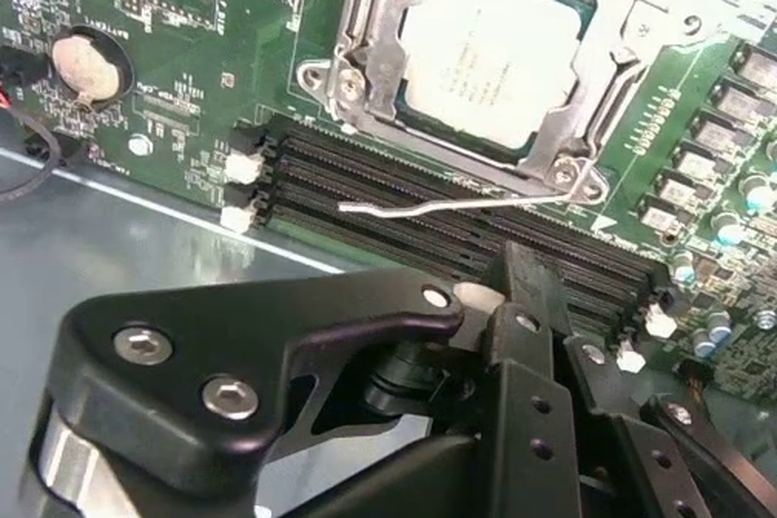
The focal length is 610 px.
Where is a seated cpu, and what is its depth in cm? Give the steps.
Location: (489, 53)
Edge pixels: (419, 22), (562, 94)
Size in the image = √((562 - 419)² + (94 - 22)²) = 160 px
Actual size ≈ 4.4 cm
Distance = focal length · actual size / size in the image = 610 · 4.4 / 160 = 16.8 cm
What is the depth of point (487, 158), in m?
0.193
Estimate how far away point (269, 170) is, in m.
0.195
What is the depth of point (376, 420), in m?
0.111
